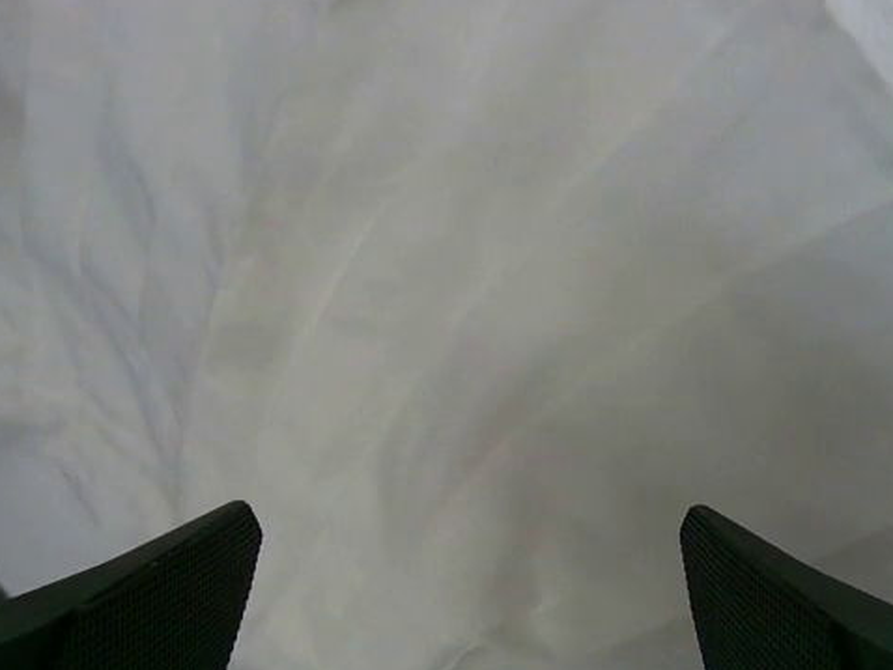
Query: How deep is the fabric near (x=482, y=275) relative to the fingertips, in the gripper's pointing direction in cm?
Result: The fabric near (x=482, y=275) lies ahead of the gripper tips, along the gripper axis, by 12.5cm.
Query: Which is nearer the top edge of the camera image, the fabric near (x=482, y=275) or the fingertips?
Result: The fabric near (x=482, y=275) is nearer the top of the camera image than the fingertips.
